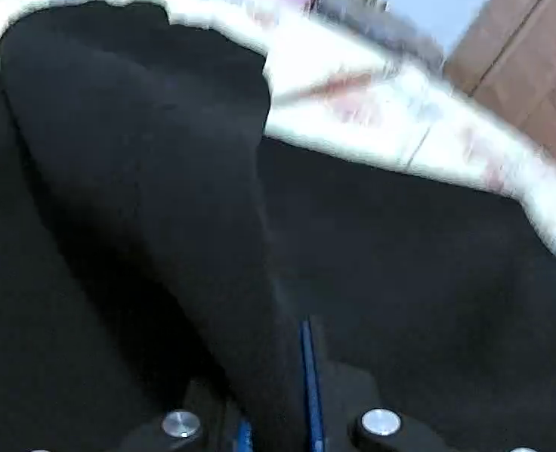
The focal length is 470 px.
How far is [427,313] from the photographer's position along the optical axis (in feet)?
0.788

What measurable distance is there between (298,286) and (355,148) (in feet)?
0.528

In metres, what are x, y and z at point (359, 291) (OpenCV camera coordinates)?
(0.041, 0.033, 0.233)

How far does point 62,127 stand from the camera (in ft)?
0.517

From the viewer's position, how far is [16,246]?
0.171 metres

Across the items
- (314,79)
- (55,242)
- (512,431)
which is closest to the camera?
(55,242)

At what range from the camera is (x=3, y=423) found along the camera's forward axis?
4.94 inches

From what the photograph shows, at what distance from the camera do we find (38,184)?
19.2cm

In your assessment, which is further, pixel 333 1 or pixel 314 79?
pixel 333 1

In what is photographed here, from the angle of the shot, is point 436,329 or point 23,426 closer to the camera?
point 23,426

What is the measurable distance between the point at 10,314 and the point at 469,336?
0.228 meters

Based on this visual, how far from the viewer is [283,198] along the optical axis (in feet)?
0.836

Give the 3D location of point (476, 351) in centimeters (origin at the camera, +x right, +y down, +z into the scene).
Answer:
(11.0, 7.0, 23.7)

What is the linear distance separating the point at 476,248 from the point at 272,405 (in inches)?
9.90

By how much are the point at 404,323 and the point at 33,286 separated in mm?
176

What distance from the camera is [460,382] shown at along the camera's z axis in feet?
0.719

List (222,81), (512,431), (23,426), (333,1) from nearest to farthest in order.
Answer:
(23,426) → (512,431) → (222,81) → (333,1)

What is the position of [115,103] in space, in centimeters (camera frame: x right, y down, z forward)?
(-5.8, -4.3, 15.5)

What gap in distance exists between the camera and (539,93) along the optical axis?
1098 mm

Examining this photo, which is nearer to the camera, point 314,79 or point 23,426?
point 23,426

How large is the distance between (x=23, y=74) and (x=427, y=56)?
5.189 ft

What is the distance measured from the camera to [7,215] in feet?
0.581

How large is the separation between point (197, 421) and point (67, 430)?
0.088 meters
